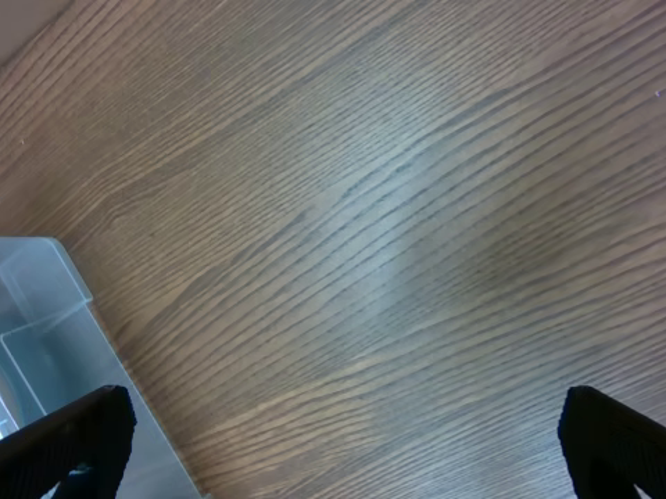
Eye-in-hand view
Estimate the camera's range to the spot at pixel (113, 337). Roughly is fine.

0.41 metres

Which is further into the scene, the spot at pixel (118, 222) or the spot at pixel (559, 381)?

the spot at pixel (118, 222)

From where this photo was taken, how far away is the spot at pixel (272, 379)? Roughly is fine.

0.38 metres

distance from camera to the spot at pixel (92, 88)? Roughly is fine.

0.38 metres

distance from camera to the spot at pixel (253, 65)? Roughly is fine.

0.35 metres

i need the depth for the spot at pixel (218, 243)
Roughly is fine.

0.37 metres

